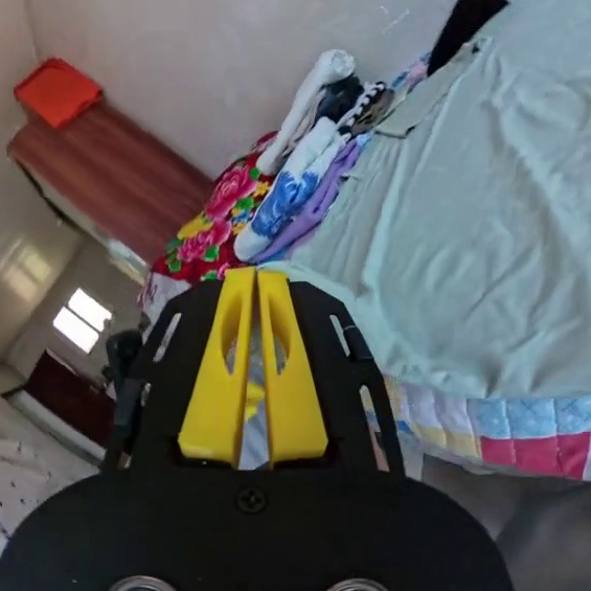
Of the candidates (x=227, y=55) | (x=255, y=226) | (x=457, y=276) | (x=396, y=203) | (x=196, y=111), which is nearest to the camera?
(x=457, y=276)

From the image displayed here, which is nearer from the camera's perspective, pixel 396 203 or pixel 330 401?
pixel 330 401

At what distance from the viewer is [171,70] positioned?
139.0cm

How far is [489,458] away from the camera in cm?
21.2

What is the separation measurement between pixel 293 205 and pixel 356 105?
524 mm

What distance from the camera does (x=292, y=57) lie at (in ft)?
3.684

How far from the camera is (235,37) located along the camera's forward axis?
3.614 feet

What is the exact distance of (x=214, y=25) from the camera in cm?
106.4

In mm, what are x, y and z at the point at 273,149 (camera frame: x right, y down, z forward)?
(-76, -584, 1089)

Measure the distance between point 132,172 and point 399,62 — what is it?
6.067 feet

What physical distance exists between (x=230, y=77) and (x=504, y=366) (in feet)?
5.821

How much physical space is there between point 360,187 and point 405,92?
22.92 inches

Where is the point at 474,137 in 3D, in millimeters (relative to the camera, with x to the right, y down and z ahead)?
(248, -203, 326)

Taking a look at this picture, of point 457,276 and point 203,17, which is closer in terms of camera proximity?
point 457,276

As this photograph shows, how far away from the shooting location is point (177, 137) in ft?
6.270

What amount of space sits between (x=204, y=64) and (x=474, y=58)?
1470mm

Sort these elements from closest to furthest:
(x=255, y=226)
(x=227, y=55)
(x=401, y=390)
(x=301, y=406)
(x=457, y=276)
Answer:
1. (x=301, y=406)
2. (x=457, y=276)
3. (x=401, y=390)
4. (x=255, y=226)
5. (x=227, y=55)

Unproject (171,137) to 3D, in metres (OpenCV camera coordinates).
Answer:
(-0.933, -1.220, 1.932)

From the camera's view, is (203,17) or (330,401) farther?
(203,17)

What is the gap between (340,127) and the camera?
2.924ft

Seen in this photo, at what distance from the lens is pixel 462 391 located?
18.7 cm

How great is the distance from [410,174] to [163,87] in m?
1.915

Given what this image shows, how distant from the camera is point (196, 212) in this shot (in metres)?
1.984
